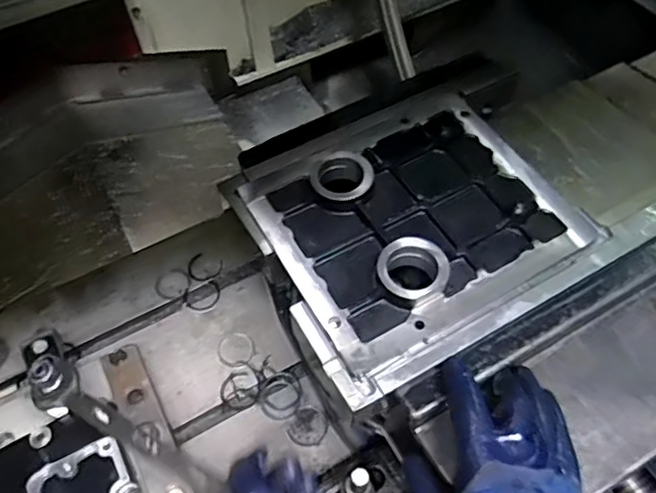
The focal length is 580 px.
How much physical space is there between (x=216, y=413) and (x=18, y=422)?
0.655 feet

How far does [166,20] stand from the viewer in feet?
3.897

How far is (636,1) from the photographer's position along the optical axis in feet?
4.169

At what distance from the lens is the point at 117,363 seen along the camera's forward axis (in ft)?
2.087

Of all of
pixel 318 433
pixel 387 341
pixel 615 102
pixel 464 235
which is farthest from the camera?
pixel 615 102

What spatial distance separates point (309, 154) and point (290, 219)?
76 millimetres

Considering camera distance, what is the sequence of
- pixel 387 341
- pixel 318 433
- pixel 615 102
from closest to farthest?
pixel 387 341 < pixel 318 433 < pixel 615 102

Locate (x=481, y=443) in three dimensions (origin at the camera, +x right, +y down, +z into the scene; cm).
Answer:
(10.3, 13.3, 39.0)

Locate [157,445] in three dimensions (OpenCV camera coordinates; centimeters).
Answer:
(-14.0, 16.3, 47.5)

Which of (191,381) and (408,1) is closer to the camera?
(191,381)

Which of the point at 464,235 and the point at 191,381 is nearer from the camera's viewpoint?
the point at 464,235

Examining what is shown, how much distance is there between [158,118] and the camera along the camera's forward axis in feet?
4.200

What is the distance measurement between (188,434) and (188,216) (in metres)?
0.523

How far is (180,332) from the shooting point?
0.677 m

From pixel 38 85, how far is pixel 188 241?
66.3 centimetres

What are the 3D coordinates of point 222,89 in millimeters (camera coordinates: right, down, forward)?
(-248, -367, 1359)

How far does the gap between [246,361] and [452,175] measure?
30.8 cm

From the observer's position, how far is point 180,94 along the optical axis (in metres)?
1.300

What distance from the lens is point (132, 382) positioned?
24.29 inches

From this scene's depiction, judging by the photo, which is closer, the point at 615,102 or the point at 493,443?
the point at 493,443

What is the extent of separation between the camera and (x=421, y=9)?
1.491 metres

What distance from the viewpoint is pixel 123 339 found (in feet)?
2.239

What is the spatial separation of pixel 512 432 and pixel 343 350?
0.134 m
